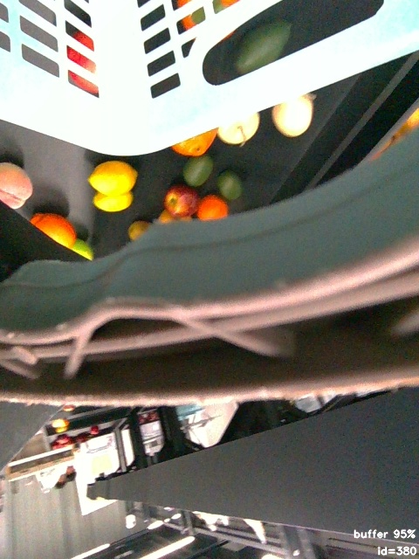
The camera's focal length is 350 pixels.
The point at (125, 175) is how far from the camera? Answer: Depth: 64.9 cm.
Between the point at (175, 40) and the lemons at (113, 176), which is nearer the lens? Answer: The point at (175, 40), by the look of it.
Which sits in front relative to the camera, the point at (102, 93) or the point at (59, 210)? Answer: The point at (102, 93) sits closer.
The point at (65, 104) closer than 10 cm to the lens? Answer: no
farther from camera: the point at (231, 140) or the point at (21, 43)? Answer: The point at (231, 140) is deeper.
